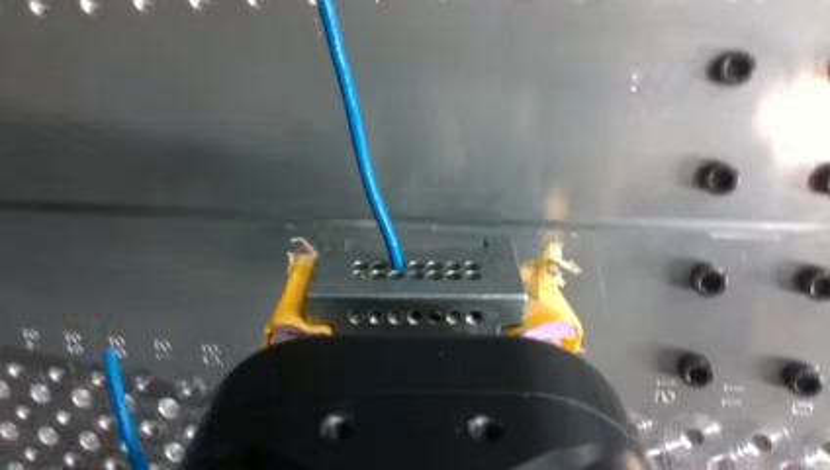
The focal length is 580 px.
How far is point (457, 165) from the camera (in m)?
0.18
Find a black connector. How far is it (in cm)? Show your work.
Pixel: (707, 279)
Opposite edges: (692, 272), (725, 289)
Size in the image = sqrt((725 - 692)^2 + (289 - 272)^2) = 37 px
True size: about 1.1 cm
Distance from the camera = focal length * true size / size in the image = 580 * 1.1 / 37 = 17.2 cm
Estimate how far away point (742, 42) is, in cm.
15.9
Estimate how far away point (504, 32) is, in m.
0.17
